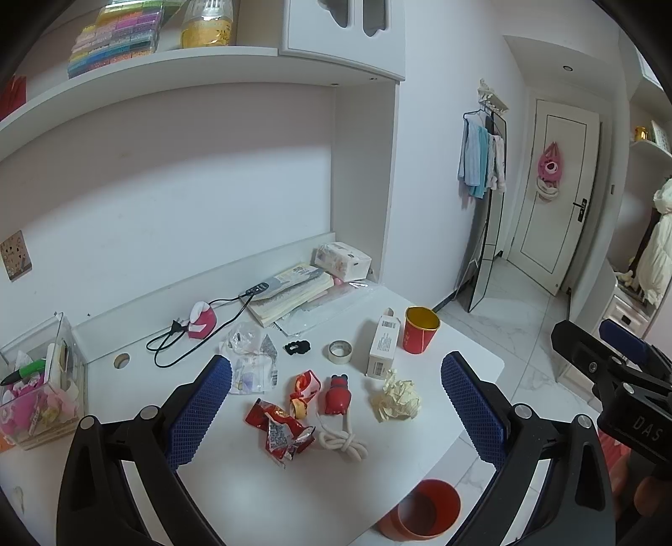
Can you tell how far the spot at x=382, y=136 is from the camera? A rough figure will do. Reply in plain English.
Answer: The estimated depth of the spot at x=382, y=136 from the camera is 20 inches.
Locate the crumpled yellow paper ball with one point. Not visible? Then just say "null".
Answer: x=397, y=397
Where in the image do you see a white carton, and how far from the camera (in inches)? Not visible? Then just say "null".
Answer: x=382, y=347, 17 inches
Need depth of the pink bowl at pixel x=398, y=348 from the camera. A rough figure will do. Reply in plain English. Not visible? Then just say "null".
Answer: null
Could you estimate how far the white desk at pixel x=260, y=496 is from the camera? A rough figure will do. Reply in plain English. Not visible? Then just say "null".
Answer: The depth of the white desk at pixel x=260, y=496 is 10 inches.
